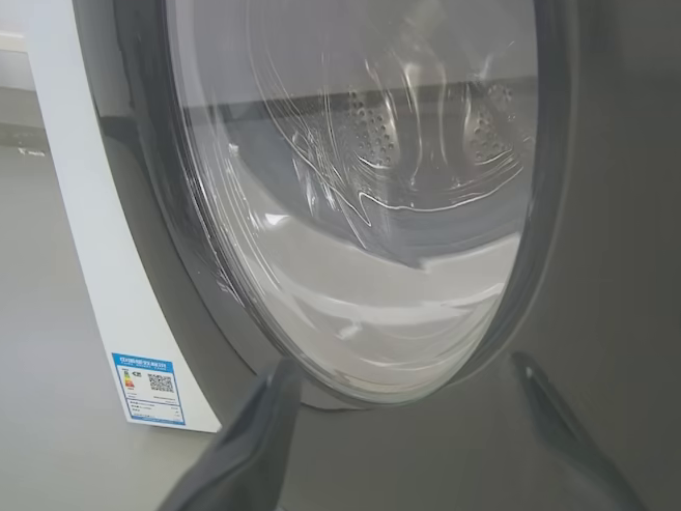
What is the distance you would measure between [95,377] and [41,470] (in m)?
0.14

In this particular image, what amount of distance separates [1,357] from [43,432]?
0.537 ft

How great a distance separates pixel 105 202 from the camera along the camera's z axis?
48.0 centimetres

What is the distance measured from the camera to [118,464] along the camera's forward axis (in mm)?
625

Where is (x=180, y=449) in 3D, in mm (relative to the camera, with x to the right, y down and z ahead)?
(-190, 234, 644)

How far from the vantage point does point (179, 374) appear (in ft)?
1.93

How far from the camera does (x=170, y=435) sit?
66.1cm

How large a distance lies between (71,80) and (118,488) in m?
0.43

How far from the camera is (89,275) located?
1.744ft

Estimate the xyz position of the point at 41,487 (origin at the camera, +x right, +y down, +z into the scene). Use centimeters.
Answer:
(-32.4, 25.5, 59.8)

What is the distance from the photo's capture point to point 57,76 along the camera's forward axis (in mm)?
429

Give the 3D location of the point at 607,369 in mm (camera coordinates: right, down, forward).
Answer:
(67, 29, 123)

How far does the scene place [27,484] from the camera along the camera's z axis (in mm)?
602

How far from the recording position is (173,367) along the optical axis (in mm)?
583

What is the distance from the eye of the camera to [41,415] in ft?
2.24

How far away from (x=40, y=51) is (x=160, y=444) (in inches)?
17.50
